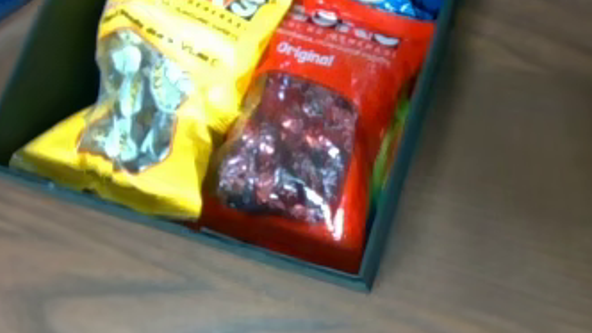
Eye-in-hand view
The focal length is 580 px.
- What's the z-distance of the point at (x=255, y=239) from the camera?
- 30.4 cm.
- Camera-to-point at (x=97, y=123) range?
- 31.9 cm.
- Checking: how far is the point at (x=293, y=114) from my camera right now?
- 30.2 cm.
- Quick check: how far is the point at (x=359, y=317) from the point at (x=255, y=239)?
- 7.7 cm.
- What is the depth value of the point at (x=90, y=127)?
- 31.9 cm.
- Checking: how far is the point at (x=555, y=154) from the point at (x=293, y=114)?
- 16.2 cm.
